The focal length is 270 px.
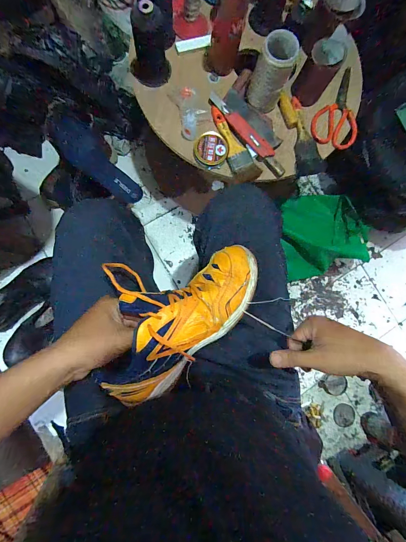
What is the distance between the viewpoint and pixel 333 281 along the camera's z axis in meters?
0.93

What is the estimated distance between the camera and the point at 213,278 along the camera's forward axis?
14.09 inches

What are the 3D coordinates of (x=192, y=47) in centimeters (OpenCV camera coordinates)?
(-2.2, -48.2, 58.1)

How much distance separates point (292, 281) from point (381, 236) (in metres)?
0.36

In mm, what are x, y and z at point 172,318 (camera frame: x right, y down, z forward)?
(-38, 59, 335)

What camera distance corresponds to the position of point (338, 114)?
0.61 metres

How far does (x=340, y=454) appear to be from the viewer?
86.1 centimetres

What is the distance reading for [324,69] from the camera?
0.56 meters

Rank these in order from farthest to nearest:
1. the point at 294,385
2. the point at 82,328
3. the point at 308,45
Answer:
the point at 308,45 → the point at 294,385 → the point at 82,328

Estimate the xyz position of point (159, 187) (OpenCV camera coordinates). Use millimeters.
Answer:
(-147, -279, 901)

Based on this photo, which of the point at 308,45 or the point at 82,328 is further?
the point at 308,45

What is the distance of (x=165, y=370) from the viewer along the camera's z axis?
1.133 feet

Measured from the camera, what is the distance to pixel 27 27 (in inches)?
30.03

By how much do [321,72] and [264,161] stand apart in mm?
214

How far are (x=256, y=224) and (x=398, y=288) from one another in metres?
0.67

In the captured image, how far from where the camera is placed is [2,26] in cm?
72.7

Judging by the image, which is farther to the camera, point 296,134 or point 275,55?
point 296,134

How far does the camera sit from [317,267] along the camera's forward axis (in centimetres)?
91.3

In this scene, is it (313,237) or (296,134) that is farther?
(313,237)

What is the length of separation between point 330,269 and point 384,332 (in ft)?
0.93

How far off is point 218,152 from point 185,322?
1.274 ft

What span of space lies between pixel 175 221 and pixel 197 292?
1.889ft

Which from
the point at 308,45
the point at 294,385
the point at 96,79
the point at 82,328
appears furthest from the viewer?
the point at 96,79
